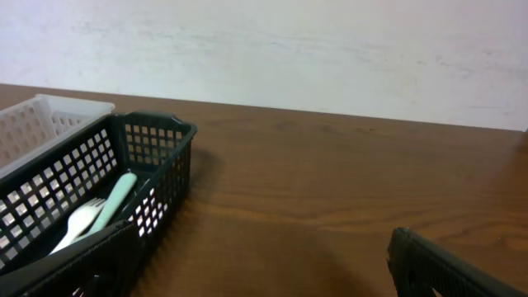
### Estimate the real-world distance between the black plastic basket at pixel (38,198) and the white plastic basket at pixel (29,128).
15.0 cm

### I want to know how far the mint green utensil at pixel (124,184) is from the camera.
34.7 cm

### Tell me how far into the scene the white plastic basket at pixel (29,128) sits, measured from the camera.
35.3 cm

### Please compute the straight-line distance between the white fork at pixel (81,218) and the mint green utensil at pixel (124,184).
6.6 cm

